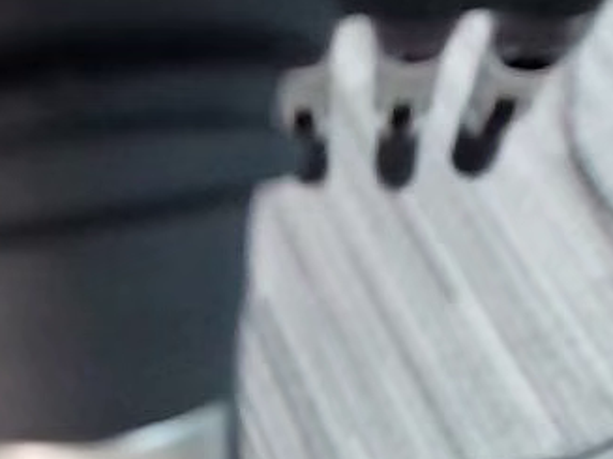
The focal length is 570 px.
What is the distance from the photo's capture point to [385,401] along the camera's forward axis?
0.554 meters

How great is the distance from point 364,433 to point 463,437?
9.7cm

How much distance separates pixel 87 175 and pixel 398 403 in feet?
1.798

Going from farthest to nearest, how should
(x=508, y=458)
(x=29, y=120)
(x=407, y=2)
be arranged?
(x=508, y=458)
(x=407, y=2)
(x=29, y=120)

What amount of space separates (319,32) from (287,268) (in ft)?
1.944

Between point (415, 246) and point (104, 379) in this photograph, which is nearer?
point (104, 379)

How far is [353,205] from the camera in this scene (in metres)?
0.635

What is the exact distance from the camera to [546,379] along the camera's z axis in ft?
1.691

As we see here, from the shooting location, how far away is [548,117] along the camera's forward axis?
1.938ft

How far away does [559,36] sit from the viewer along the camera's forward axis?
9.1 centimetres

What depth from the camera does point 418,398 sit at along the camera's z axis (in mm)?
547

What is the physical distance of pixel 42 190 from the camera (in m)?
0.043

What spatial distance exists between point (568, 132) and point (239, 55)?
1.967ft

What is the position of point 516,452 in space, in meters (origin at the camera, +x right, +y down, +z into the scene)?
(0.195, 0.206, 0.502)

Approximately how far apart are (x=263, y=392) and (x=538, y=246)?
32.4 cm

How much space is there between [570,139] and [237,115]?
0.596 metres

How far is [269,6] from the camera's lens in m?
0.048

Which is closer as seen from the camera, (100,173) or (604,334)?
(100,173)

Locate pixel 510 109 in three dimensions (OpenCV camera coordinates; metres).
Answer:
(0.046, -0.027, 0.131)

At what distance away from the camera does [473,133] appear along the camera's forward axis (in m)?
0.162

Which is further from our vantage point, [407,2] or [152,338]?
[407,2]

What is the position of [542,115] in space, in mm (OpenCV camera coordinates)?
(242, -115, 595)

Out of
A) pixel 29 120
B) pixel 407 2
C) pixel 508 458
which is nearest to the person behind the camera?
pixel 29 120
